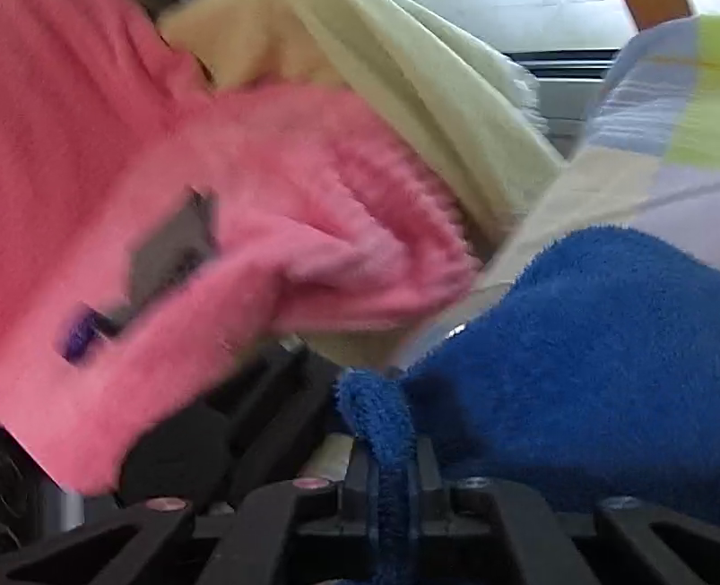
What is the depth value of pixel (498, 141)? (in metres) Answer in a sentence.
Relative to the camera, pixel (498, 141) sits at a depth of 0.64 metres.

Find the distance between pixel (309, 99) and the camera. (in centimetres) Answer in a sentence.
The distance between the lens and pixel (309, 99) is 72 centimetres.

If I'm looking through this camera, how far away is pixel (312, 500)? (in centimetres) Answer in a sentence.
From the lens, pixel (312, 500) is about 10 centimetres away.

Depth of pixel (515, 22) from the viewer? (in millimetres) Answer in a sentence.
The range from the camera to pixel (515, 22) is 1601 millimetres.

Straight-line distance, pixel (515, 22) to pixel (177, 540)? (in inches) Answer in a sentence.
Between pixel (515, 22) and pixel (177, 540), the distance is 68 inches.

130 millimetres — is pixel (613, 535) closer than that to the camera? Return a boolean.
true

